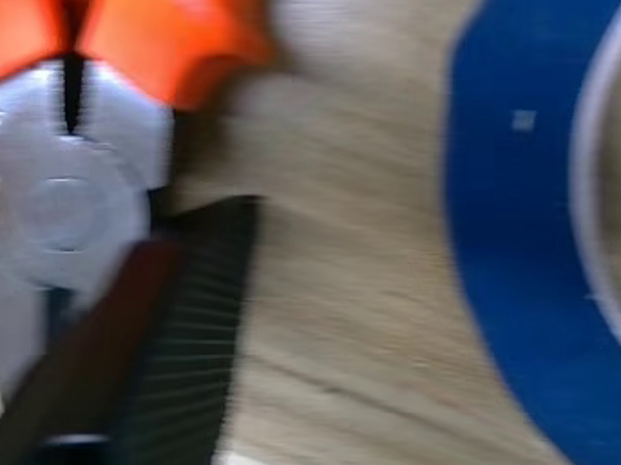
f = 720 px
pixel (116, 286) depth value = 76 millimeters
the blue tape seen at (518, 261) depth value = 110 millimeters
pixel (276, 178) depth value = 113 millimeters
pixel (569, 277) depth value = 108 millimeters
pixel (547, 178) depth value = 104 millimeters
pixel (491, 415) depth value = 123 millimeters
